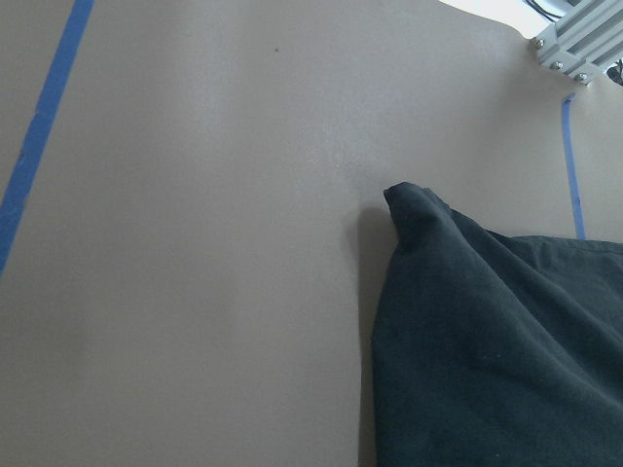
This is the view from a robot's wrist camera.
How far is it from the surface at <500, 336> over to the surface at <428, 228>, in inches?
Close to 3.1 in.
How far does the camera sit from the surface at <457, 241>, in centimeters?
About 29.3 cm from the camera.
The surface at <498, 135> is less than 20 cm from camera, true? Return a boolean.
false
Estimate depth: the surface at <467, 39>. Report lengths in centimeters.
Roughly 40.0 cm.
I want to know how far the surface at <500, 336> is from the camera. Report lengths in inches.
I'd say 10.5 in.
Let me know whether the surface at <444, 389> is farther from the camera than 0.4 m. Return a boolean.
false
